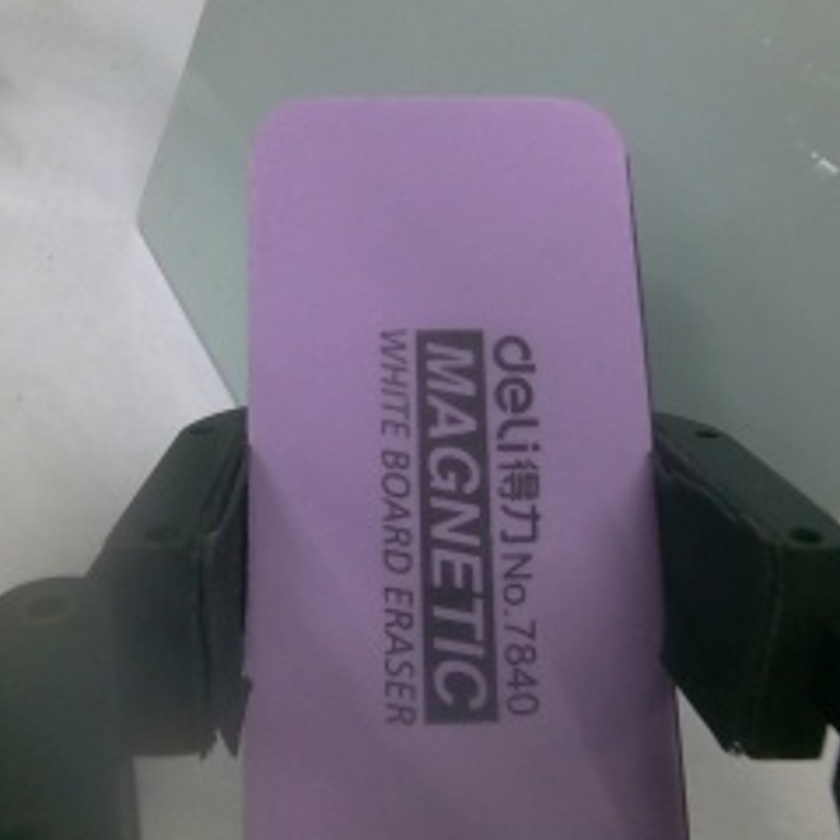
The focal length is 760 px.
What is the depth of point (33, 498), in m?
0.201
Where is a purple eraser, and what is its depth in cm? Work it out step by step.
Location: (463, 701)
Edges: (253, 468), (649, 468)
Size in the image = 649 - 253 = 396 px
Real size ~ 4.6 cm
Depth = focal length * real size / size in the image = 760 * 4.6 / 396 = 8.8 cm
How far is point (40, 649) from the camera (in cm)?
6.3
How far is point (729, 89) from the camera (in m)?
0.117
